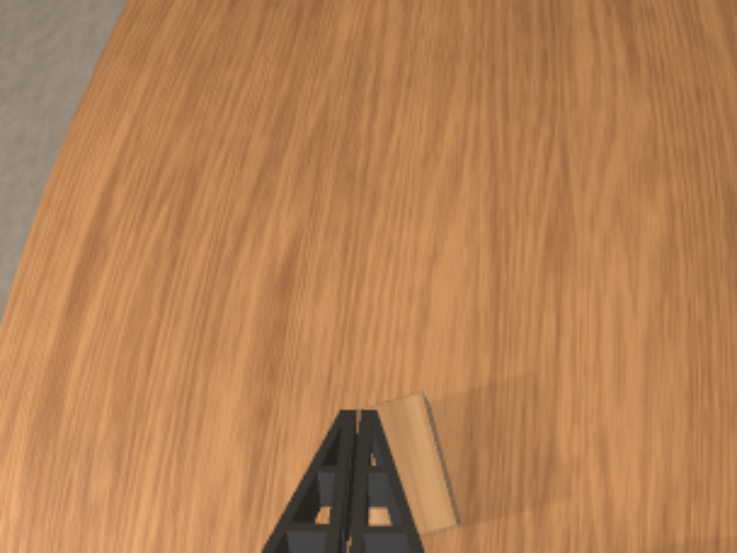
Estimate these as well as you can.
The camera sees the block at column 418, row 464 at a depth of 0.225m.
The camera is separated from the spot at pixel column 163, row 396 by 0.285m.
The camera sees the spot at pixel column 663, row 168 at a depth of 0.280m.
